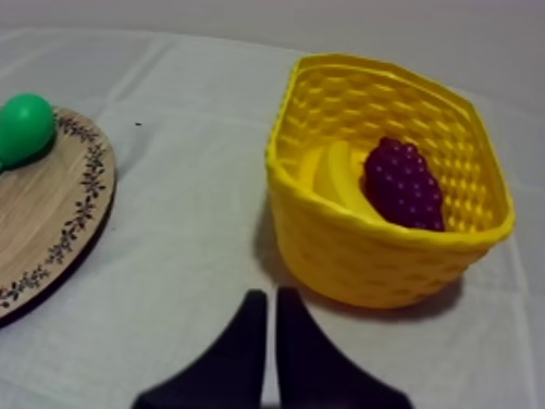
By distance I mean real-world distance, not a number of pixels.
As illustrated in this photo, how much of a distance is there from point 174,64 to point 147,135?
167mm

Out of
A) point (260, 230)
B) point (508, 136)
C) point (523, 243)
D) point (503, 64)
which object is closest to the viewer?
point (260, 230)

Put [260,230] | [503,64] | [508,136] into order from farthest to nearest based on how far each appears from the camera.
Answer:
[503,64] → [508,136] → [260,230]

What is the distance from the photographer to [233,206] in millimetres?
375

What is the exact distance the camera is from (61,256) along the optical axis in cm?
29.8

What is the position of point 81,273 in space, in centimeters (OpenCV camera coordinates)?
(-15.0, 5.4, 30.4)

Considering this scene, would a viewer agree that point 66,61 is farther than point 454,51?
No

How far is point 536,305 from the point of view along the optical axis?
0.329 metres

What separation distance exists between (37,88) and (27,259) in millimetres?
294

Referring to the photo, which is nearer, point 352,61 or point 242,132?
point 352,61

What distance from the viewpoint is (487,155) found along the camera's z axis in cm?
32.4

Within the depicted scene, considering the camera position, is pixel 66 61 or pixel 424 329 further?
pixel 66 61

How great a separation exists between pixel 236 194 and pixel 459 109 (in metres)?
0.229

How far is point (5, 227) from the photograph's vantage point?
319 millimetres

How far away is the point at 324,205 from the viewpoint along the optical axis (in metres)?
0.243

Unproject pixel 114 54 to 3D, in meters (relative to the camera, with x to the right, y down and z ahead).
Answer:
(-0.230, -0.216, 0.556)

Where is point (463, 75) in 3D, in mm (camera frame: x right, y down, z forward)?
(305, -208, 607)

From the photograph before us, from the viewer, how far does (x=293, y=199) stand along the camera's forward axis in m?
0.256

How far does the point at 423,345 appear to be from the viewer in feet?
0.962

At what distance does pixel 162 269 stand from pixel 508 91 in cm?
60.5

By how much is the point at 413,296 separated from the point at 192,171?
231mm

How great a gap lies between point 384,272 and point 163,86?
1.214 ft

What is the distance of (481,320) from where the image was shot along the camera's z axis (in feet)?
1.028
